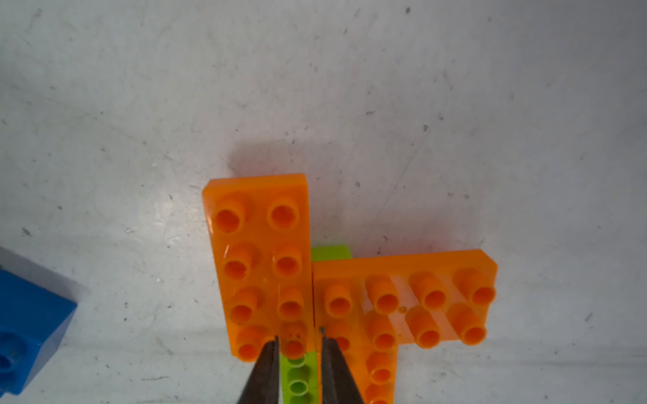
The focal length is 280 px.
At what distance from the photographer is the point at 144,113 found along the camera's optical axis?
3.47 inches

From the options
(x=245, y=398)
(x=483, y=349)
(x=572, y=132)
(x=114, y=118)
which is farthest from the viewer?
(x=483, y=349)

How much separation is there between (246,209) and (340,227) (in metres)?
0.04

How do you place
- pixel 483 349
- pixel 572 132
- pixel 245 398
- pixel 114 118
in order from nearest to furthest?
pixel 245 398 → pixel 114 118 → pixel 572 132 → pixel 483 349

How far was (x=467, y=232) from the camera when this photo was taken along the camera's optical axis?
0.12 m

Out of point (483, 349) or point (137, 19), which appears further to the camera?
point (483, 349)

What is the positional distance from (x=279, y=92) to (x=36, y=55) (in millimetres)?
75

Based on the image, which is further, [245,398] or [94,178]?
[94,178]

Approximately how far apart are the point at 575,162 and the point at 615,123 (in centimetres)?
1.7

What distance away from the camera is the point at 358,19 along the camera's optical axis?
86mm

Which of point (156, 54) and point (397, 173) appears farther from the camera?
point (397, 173)

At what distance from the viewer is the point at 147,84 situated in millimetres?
85

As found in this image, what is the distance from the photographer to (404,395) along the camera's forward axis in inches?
5.87

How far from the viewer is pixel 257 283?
0.09 m

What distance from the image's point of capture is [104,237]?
0.10m

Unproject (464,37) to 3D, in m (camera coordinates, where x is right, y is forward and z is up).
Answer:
(0.045, 0.092, 0.049)

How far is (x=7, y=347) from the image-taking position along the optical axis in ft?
0.30

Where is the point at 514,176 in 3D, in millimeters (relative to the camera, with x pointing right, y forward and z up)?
(72, 111, 9)

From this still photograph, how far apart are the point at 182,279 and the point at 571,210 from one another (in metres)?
0.16

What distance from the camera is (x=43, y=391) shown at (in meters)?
0.12

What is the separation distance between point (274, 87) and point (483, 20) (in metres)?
0.07

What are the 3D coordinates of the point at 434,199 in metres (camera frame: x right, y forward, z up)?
(0.042, 0.111, 0.001)

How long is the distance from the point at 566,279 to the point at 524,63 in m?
0.09
